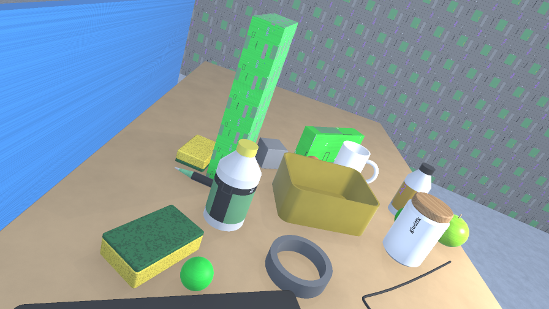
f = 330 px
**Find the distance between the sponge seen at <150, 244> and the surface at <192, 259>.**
about 53 millimetres

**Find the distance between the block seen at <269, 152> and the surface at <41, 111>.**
about 409 millimetres

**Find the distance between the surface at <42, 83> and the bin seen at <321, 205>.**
about 489 millimetres

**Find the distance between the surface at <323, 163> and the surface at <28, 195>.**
about 544 millimetres

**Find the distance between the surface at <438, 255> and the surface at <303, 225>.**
about 291 millimetres

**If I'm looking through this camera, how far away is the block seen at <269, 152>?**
about 704 millimetres

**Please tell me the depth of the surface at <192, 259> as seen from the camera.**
about 398 millimetres

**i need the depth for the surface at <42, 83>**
about 518 millimetres

